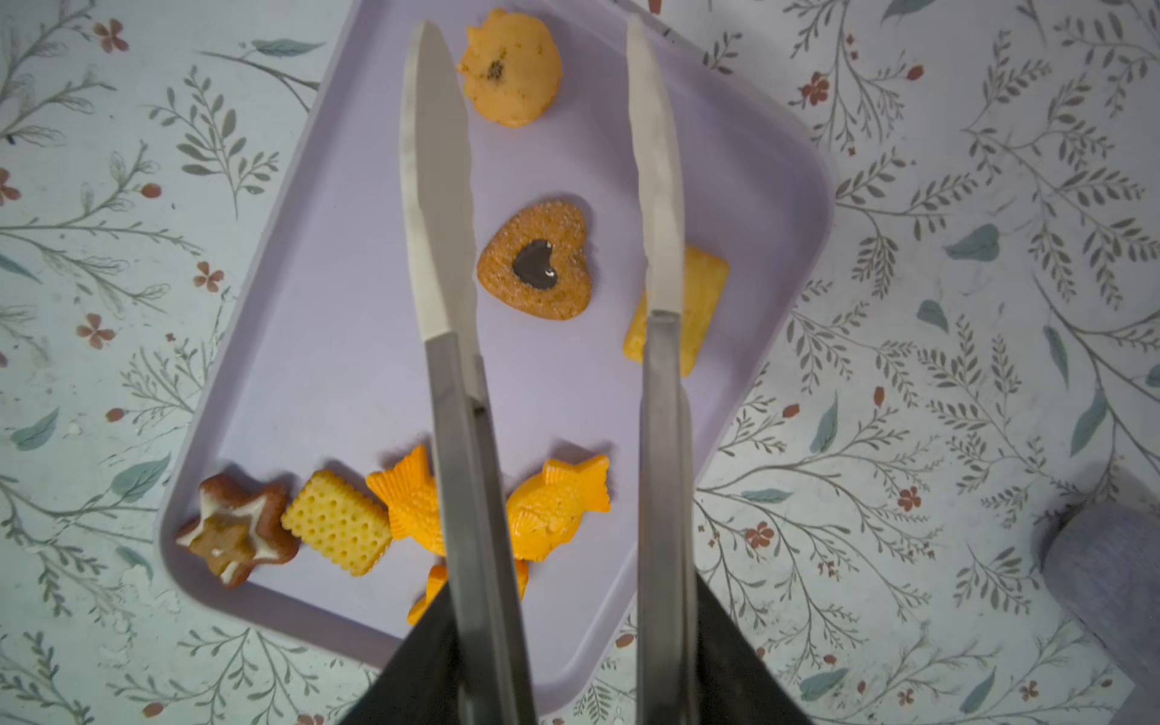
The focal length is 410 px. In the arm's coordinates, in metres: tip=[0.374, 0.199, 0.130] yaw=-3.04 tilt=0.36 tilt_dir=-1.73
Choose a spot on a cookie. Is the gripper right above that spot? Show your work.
Cookie: pixel (533, 265)
Going straight down, the gripper lands at: (556, 433)
Error right in the image: about -0.011 m
Error up in the image: about 0.078 m
Image right, in the arm's axes = (cos(yaw), sin(yaw)) = (cos(-3.04), sin(-3.04)) = (-0.995, -0.101)
Image up, in the arm's axes = (-sin(yaw), cos(yaw)) = (0.101, -0.995)
Move = error right * image right + error up * image up = -0.011 * (-0.995, -0.101) + 0.078 * (0.101, -0.995) = (0.019, -0.076) m
Target = tip + move = (0.374, 0.199) + (0.019, -0.076) = (0.393, 0.123) m
Length of the move = sqrt(0.019^2 + (-0.076)^2) = 0.078 m
Lined up (within 0.02 m)? 0.078 >= 0.02, so no
